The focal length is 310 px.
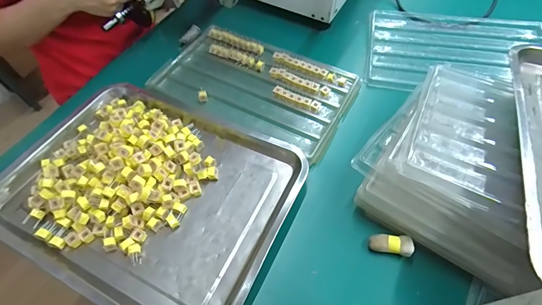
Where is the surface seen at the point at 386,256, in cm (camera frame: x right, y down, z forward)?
(14.3, 13.0, 38.4)

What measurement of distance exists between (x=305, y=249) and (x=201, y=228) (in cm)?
13.9

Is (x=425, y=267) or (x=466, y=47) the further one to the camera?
(x=466, y=47)

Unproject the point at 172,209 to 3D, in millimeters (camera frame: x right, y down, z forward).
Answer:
(-132, 77, 416)

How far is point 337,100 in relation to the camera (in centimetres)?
52.3

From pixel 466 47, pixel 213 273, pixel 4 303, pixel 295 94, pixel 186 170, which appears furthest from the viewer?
pixel 4 303

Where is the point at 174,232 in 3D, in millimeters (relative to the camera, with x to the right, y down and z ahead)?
(-127, 105, 409)

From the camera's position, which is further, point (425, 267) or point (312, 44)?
point (312, 44)

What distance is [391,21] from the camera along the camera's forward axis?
622 millimetres

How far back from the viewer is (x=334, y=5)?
593 mm

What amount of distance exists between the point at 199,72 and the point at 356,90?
0.287m

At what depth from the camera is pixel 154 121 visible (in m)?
0.459

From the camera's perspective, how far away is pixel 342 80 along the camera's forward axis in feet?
1.791

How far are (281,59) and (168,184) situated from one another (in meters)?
0.305

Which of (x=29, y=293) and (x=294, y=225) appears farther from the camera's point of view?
(x=29, y=293)

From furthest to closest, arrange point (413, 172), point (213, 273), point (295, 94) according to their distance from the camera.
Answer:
1. point (295, 94)
2. point (213, 273)
3. point (413, 172)

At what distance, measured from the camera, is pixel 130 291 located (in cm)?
37.1

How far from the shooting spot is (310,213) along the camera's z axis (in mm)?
422

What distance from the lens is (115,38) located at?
71.2 cm

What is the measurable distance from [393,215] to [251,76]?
34.4 centimetres

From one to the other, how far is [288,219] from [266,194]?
0.153 ft

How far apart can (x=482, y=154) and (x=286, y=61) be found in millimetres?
343

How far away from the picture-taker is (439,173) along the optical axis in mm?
336
